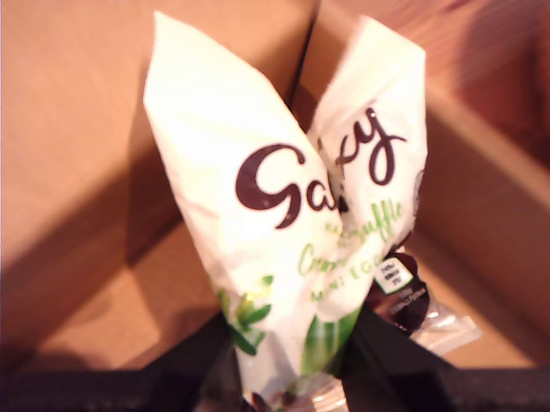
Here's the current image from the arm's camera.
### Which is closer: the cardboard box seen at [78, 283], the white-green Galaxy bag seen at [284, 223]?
The white-green Galaxy bag.

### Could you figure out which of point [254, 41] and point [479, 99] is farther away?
Point [479, 99].

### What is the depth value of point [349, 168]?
Approximately 0.106 m.

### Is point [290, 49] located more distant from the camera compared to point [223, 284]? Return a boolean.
True

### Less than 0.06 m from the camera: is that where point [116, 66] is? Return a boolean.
False

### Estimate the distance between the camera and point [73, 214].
Approximately 0.111 m.

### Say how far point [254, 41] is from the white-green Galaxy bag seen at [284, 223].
Approximately 0.071 m.

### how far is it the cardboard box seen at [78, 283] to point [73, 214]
Approximately 0.039 m.

